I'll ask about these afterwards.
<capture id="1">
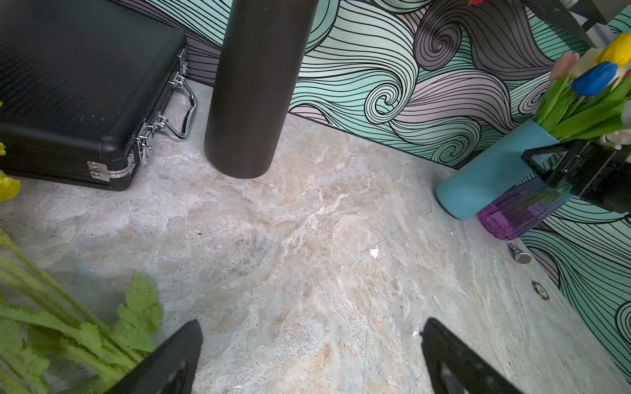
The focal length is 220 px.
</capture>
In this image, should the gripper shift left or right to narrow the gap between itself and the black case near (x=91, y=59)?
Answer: left
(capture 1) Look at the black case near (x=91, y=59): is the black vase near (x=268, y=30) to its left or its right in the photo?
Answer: right
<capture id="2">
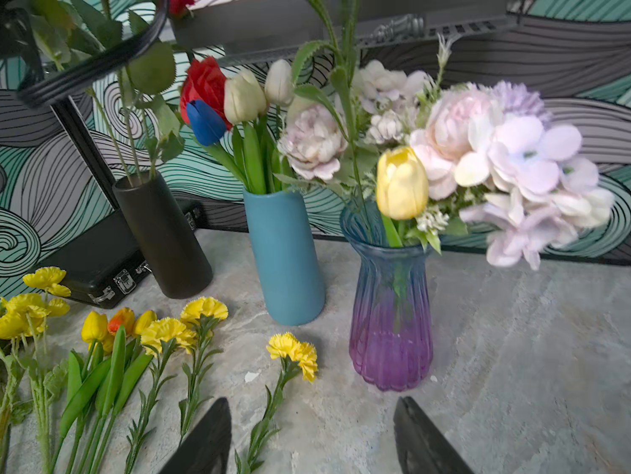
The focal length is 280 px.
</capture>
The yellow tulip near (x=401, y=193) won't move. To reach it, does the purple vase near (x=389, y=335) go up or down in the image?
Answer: up
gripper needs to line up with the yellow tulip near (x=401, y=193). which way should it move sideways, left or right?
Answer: right
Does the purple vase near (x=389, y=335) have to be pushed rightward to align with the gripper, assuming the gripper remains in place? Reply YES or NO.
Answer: NO
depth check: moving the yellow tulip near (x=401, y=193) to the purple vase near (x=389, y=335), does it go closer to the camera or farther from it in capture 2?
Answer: farther
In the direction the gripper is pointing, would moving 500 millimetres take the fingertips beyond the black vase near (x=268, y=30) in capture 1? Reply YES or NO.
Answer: YES
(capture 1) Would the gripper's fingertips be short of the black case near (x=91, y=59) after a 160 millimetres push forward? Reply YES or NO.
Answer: YES
